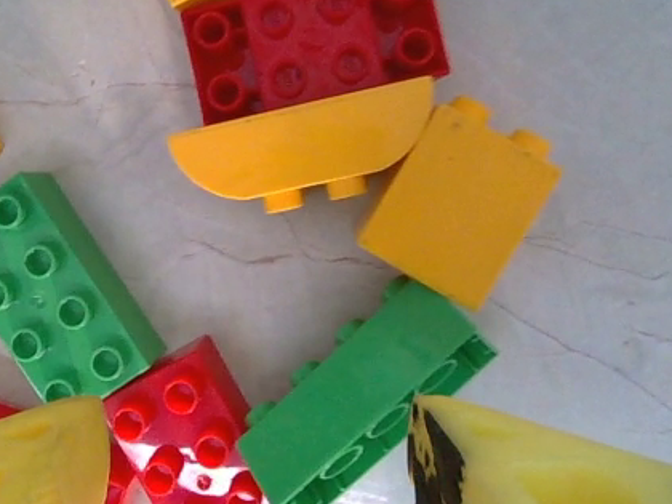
the red brick at (208, 448) observed depth - 6.5 inches
length of the green brick at (367, 391) - 2.5 inches
true distance the red brick at (208, 448) to the green brick at (367, 391) - 1.9 inches
